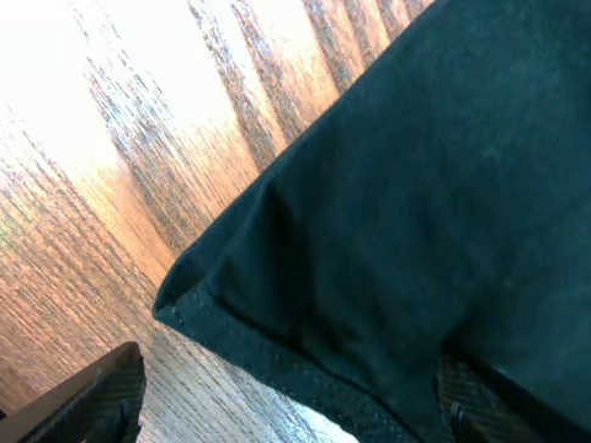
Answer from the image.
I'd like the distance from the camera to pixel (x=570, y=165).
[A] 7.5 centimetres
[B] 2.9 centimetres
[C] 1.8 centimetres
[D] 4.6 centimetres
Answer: [A]
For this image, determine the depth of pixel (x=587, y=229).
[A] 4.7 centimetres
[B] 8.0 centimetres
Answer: [B]
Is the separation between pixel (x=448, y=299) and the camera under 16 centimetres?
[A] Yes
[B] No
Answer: [A]
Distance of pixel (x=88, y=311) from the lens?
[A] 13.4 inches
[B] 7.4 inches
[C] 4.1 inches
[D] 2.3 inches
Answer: [C]
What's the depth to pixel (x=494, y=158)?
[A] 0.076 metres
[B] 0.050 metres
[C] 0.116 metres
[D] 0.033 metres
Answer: [A]
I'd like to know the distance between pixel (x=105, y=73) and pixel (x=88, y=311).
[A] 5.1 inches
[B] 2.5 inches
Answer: [B]
